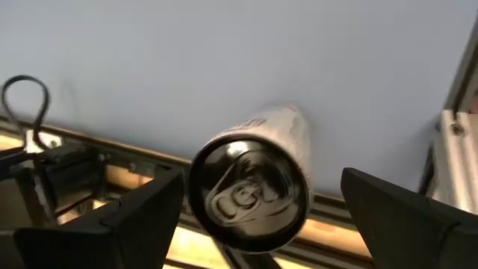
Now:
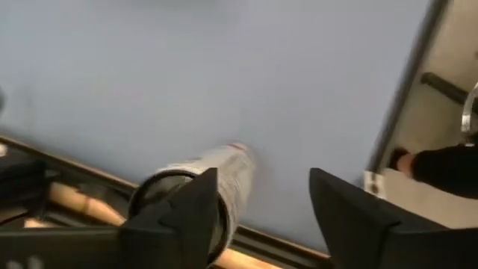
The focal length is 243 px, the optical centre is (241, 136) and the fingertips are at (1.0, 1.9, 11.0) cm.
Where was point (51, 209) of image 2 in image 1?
[111, 190]
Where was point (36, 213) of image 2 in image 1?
[99, 194]
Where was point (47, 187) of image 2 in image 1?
[103, 170]
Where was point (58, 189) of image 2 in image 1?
[113, 171]
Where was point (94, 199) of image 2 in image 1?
[146, 177]
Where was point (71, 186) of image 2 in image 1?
[123, 167]
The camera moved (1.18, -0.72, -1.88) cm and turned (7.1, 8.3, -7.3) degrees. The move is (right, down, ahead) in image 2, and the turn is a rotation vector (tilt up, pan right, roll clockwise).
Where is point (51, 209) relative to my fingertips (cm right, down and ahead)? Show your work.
Same point in image 1: (111, 190)
Lens distortion: small
Corrected for the turn = (111, 190) rotated by (-7.1, -8.3, 7.3) degrees = (47, 208)
Parallax in x = 47 - 51 = -4 px, too small to triangulate
Depth by eye ≈ 25.4 cm
Right of the camera ≈ -20.2 cm
Down from the camera ≈ 7.8 cm
Offset = (right, down, depth) - fingertips = (-20.2, 7.8, 25.4) - (1.0, 1.9, 11.0) = (-21.2, 5.9, 14.4) cm
Is that point where the fingertips would close? no
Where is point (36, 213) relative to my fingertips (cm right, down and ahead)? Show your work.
Same point in image 1: (99, 194)
Lens distortion: small
Corrected for the turn = (99, 194) rotated by (-7.1, -8.3, 7.3) degrees = (31, 211)
Parallax in x = 31 - 36 = -5 px, too small to triangulate
Depth by eye ≈ 24.6 cm
Right of the camera ≈ -21.0 cm
Down from the camera ≈ 7.9 cm
Offset = (right, down, depth) - fingertips = (-21.0, 7.9, 24.6) - (1.0, 1.9, 11.0) = (-22.0, 6.0, 13.6) cm
Is that point where the fingertips would close? no
